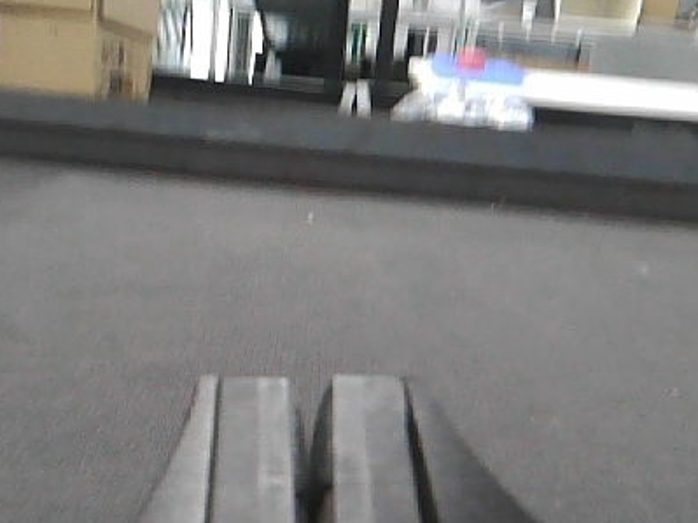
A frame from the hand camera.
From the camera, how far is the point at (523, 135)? Roughly 927 mm from the viewpoint.
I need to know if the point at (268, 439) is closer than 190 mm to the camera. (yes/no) yes
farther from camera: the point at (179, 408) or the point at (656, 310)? Looks like the point at (656, 310).
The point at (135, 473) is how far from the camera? I'd say 393 mm.
